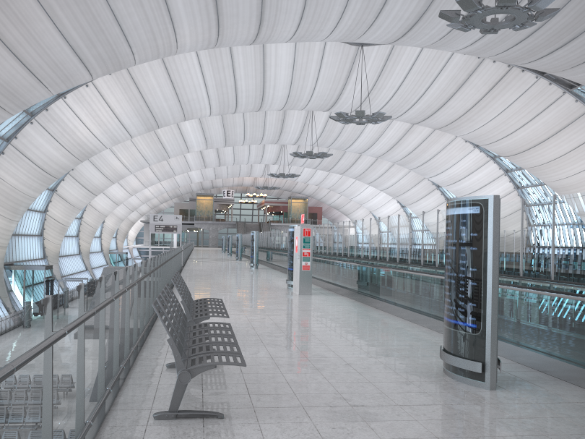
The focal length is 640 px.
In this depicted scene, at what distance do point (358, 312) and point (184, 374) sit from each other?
8506 millimetres

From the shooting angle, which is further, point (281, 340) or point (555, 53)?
point (555, 53)

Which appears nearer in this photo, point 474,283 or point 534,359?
point 474,283

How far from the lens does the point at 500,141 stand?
50756mm

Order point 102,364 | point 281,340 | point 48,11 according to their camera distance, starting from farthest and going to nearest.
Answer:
point 48,11
point 281,340
point 102,364

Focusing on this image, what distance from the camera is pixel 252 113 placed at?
200 ft

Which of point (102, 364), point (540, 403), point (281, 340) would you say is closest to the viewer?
point (102, 364)

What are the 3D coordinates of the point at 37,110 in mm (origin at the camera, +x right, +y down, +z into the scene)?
(-15984, -6839, 40453)

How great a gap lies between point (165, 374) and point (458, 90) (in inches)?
1685

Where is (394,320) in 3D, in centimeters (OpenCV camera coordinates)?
(185, 184, 1157)

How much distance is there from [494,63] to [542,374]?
39.8m

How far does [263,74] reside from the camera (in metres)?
43.8

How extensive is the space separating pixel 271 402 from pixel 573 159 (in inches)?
1935

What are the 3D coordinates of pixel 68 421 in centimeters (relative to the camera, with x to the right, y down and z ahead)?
(-143, 128, 405)

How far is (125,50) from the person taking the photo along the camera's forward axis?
1133 inches

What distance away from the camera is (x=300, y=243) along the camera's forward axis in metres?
16.8

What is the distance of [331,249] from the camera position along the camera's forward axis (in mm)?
26439

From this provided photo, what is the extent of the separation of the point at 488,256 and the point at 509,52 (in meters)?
30.5

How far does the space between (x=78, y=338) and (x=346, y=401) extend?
2.42 metres

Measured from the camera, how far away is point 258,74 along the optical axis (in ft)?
143

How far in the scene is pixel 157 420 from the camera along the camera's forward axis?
4.85m

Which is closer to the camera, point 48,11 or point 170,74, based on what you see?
point 48,11

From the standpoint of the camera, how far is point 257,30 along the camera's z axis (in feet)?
100
